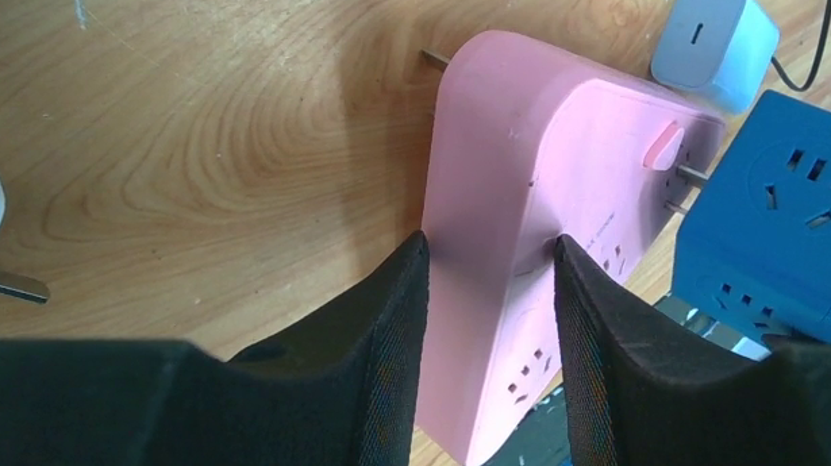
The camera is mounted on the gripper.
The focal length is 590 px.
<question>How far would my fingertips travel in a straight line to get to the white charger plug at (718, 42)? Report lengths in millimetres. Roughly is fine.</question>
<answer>119</answer>
